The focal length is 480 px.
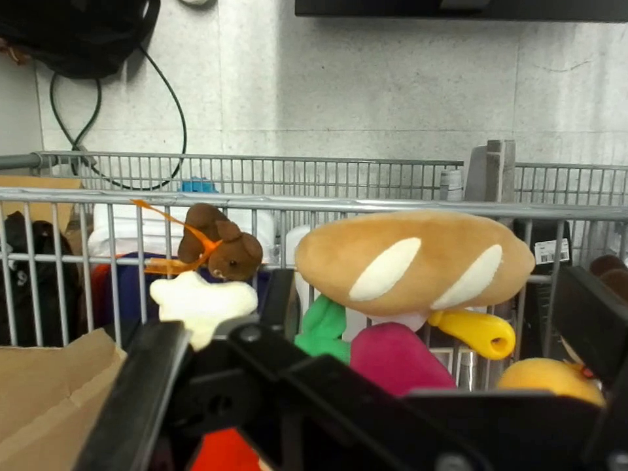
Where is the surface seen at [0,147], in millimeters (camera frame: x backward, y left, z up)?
(-931, 583, 164)

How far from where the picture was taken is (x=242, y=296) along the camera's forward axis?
0.32 m

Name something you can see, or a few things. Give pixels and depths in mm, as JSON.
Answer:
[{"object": "plush loaf", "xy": [414, 261], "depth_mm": 260}]

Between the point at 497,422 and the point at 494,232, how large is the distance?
0.638 ft

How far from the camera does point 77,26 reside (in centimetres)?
82.9

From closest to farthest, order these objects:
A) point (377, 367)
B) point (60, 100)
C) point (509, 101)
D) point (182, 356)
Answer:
1. point (182, 356)
2. point (377, 367)
3. point (509, 101)
4. point (60, 100)

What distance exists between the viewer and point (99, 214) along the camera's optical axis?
0.77 meters

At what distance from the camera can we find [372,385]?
0.09 meters

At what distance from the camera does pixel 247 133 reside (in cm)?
103.3

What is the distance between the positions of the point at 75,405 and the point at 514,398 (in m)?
0.29

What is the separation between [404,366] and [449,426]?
0.21 m

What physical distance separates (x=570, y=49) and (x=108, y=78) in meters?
0.95

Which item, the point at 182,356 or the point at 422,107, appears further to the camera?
the point at 422,107

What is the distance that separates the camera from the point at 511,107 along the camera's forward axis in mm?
970

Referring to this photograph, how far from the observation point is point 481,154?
2.783 ft

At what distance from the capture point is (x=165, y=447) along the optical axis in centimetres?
8.5

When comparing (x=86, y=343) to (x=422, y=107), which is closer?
(x=86, y=343)

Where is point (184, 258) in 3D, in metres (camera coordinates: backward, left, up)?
(-0.318, 0.084, -0.015)
